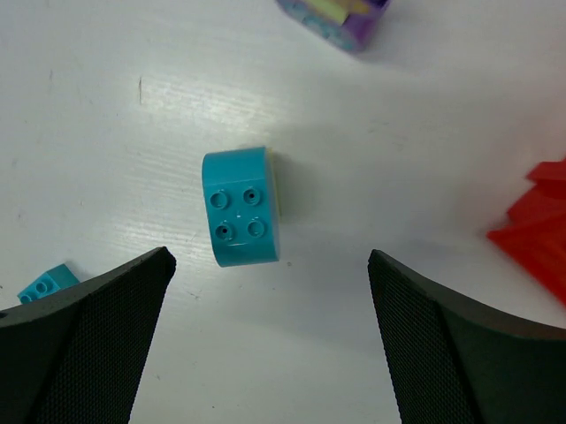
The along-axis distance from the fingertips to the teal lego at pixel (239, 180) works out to 3.8 cm.
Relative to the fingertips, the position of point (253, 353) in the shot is lower.
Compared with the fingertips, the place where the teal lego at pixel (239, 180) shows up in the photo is higher.
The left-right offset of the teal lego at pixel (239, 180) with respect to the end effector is 1.5 cm left.
